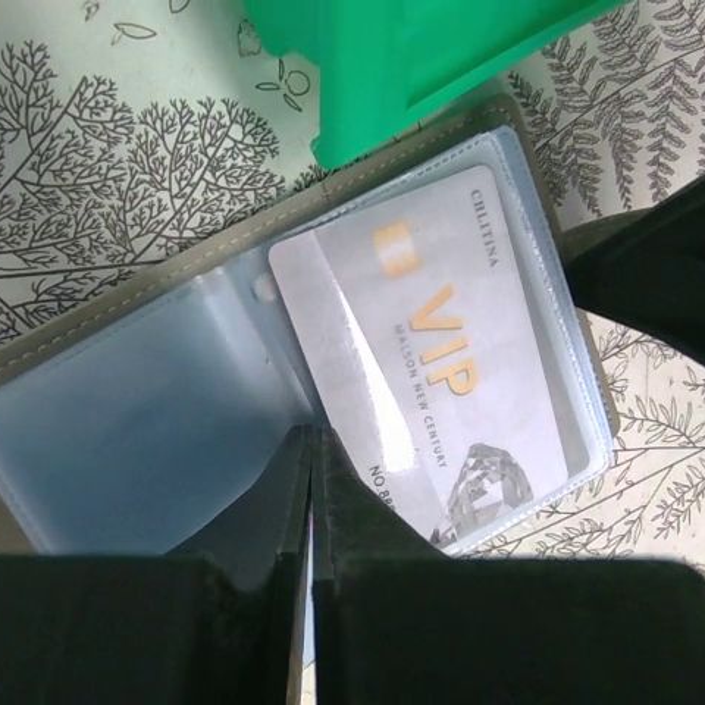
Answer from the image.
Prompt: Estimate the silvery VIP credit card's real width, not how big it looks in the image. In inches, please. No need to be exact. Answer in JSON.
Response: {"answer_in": 2}

